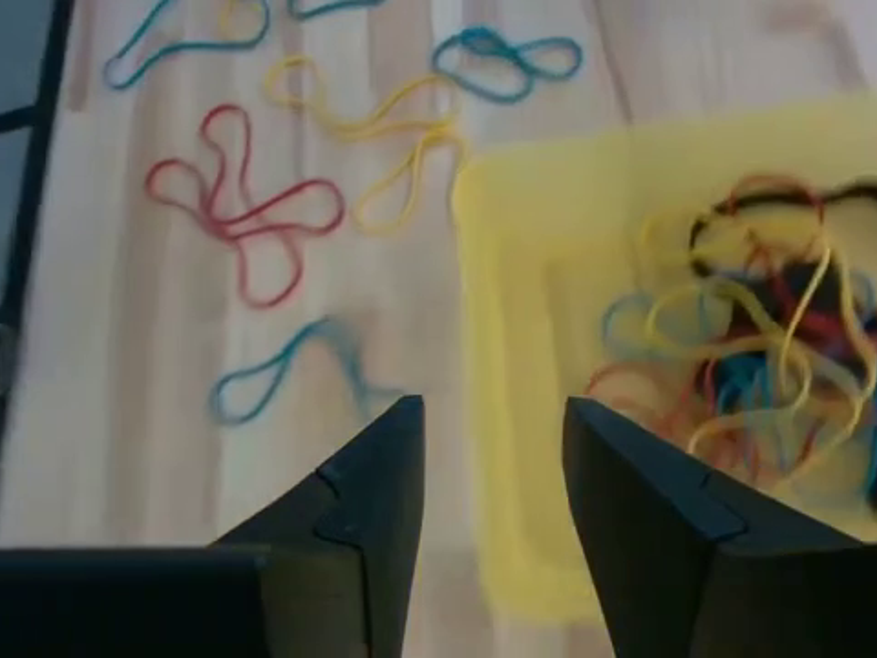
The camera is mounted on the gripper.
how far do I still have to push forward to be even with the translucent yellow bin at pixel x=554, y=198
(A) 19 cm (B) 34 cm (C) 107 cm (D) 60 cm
(A)
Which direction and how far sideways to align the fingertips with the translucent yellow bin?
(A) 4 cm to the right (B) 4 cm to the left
(A)
